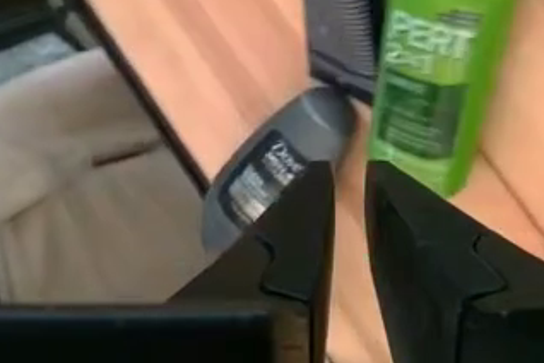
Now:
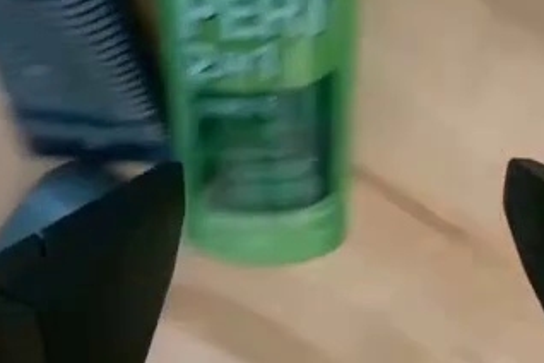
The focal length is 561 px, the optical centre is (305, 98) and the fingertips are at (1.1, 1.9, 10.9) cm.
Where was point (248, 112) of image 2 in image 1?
[410, 88]
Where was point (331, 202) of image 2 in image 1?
[450, 163]
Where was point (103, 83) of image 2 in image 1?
[353, 48]
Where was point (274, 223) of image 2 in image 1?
[413, 162]
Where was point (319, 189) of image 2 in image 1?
[444, 151]
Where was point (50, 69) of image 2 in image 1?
[329, 31]
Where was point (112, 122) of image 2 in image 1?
[352, 71]
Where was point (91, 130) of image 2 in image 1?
[341, 72]
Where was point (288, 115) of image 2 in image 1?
[432, 99]
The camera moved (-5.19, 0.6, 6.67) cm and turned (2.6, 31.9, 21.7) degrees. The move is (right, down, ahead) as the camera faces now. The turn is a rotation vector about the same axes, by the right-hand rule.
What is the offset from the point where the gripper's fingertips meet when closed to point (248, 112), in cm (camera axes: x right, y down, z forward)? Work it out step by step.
In image 1: (410, 88)
Lens distortion: small
Without the rotation = (410, 88) rotated by (-2.6, -31.9, -21.7) degrees = (87, 136)
Disparity in x = 87 - 248 = -161 px
Pixels from centre = 87 - 305 = -218 px
Depth = (focal length × move right - pixels from centre × move ahead) / disparity = (561 × (-5.19) - (-218) × 6.67) / (-161) = (-2911.59 - (-1454.06)) / (-161) = -1457.53 / (-161) = 9.1 cm
Right of the camera = (x - centre x) × depth / focal length = (248 - 305) × 9.1 / 561 = -0.9 cm
Down from the camera = (y - centre y) × depth / focal length = (112 - 98) × 9.1 / 561 = 0.2 cm
Offset = (right, down, depth) - fingertips = (-0.9, 0.2, 9.1) - (1.1, 1.9, 10.9) = (-2.0, -1.7, -1.8) cm
If I closed now, would that point be between the fingertips? no
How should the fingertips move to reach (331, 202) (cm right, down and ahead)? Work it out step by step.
In image 1: (450, 163)
Lens distortion: small
Without the rotation = (450, 163) rotated by (-2.6, -31.9, -21.7) degrees = (156, 191)
Disparity in x = 156 - 331 = -175 px
Pixels from centre = 156 - 305 = -149 px
Depth = (focal length × move right - pixels from centre × move ahead) / disparity = (561 × (-5.19) - (-149) × 6.67) / (-175) = (-2911.59 - (-993.83)) / (-175) = -1917.76 / (-175) = 11.0 cm
Right of the camera = (x - centre x) × depth / focal length = (331 - 305) × 11.0 / 561 = 0.5 cm
Down from the camera = (y - centre y) × depth / focal length = (202 - 98) × 11.0 / 561 = 2.0 cm
Offset = (right, down, depth) - fingertips = (0.5, 2.0, 11.0) - (1.1, 1.9, 10.9) = (-0.6, 0.1, 0.1) cm
If I closed now, would that point be between the fingertips? yes
